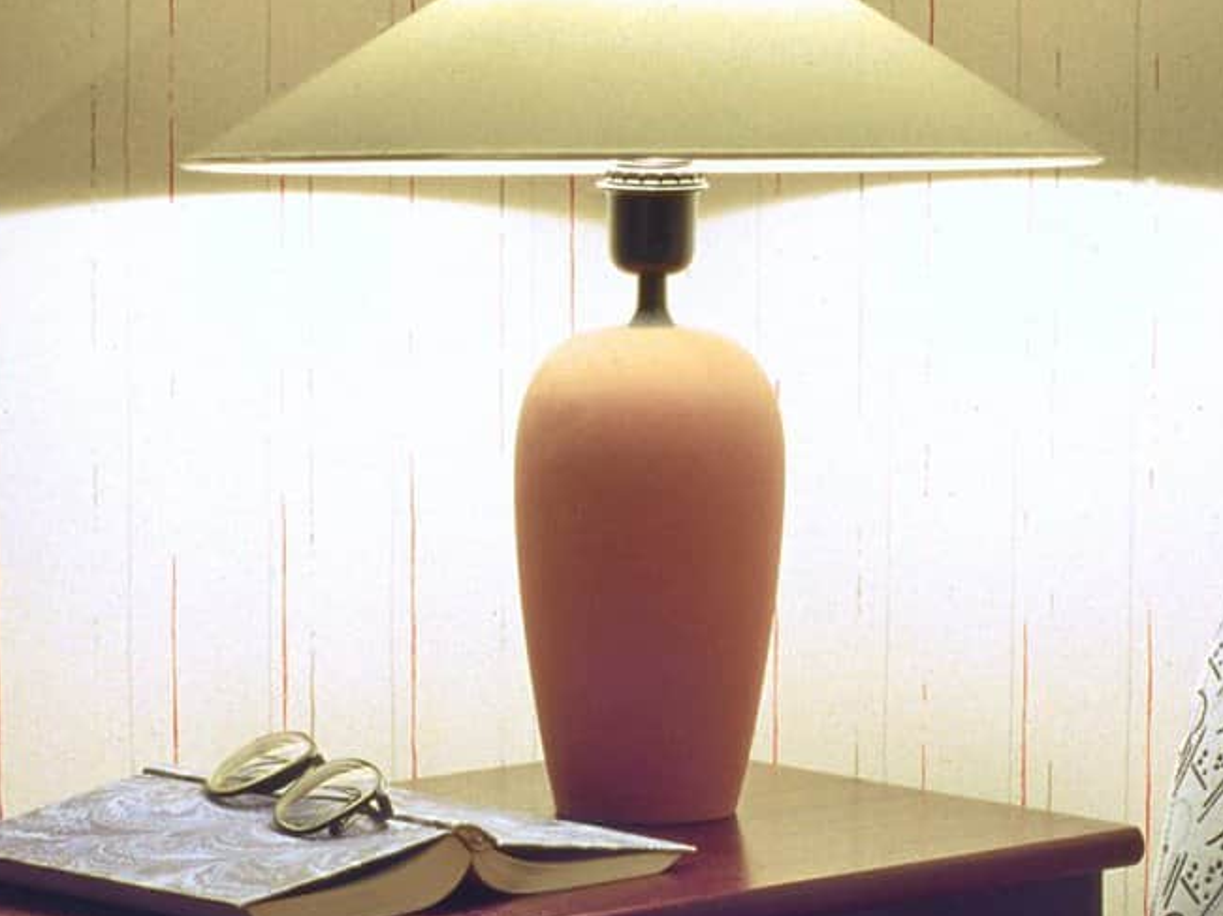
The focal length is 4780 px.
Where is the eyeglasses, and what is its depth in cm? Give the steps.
Pixel: (301, 783)
Opposite edges: (189, 775), (392, 800)
Span in pixels = sqrt((392 - 189)^2 + (800 - 775)^2) = 205 px
Actual span: about 9.9 cm
Distance from the camera = focal length * actual span / span in pixels = 4780 * 9.9 / 205 = 230.8 cm
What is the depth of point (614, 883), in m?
2.349
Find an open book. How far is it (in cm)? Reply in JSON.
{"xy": [286, 868], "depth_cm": 223.3}
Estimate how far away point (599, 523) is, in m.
2.418
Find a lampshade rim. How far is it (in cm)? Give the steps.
Pixel: (627, 160)
Opposite edges: (181, 160), (1101, 160)
Span in pixels = 1101 - 181 = 920 px
Actual span: about 44.6 cm
Distance from the camera = focal length * actual span / span in pixels = 4780 * 44.6 / 920 = 231.7 cm
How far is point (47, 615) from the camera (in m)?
2.637
